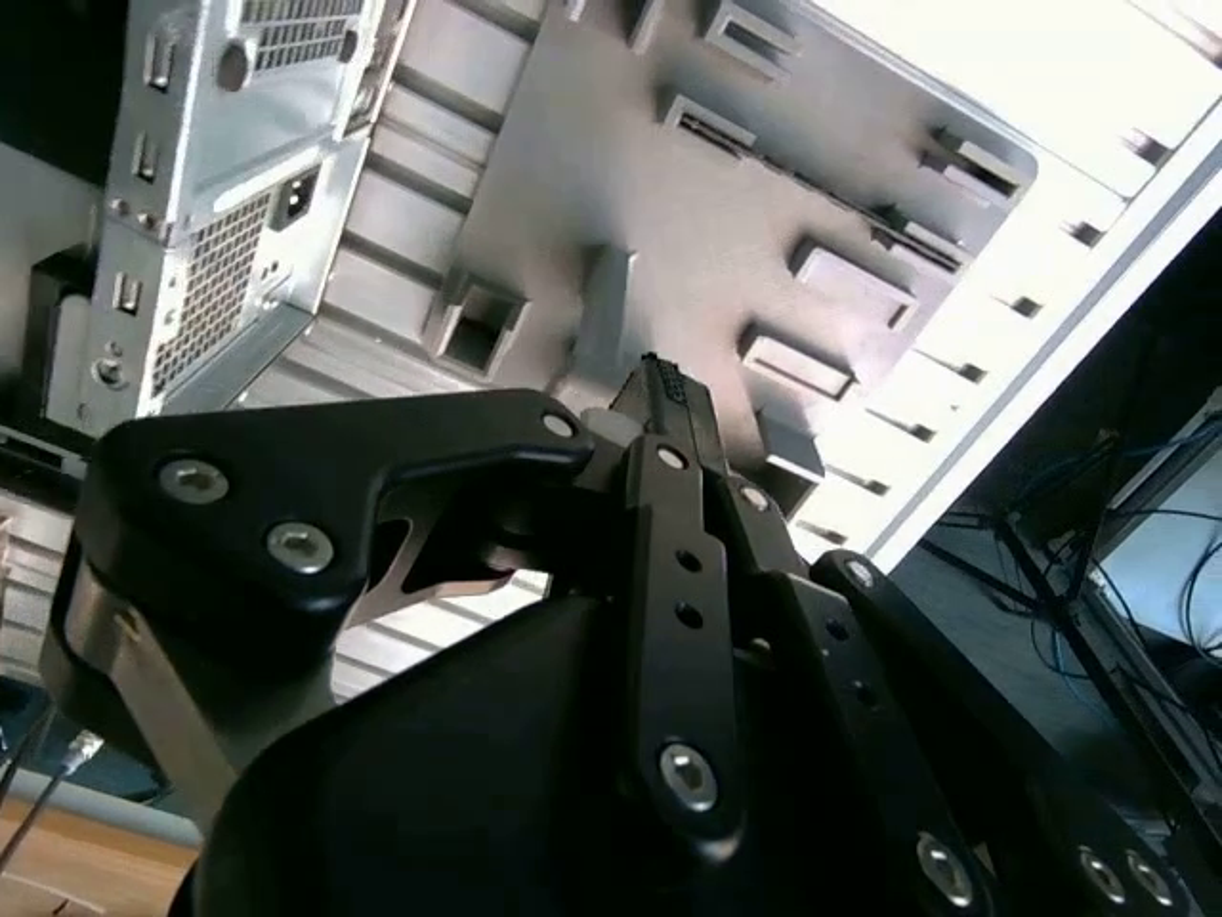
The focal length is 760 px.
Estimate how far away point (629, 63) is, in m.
0.309
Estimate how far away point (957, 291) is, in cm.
35.9
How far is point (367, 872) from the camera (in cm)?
5.4
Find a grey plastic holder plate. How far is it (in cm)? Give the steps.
Pixel: (592, 170)
Edges: (498, 136), (936, 306)
Size in pixels = sqrt((936 - 498)^2 + (306 - 136)^2) = 470 px
Physical size ≈ 21.6 cm
Distance = focal length * physical size / size in pixels = 760 * 21.6 / 470 = 34.9 cm
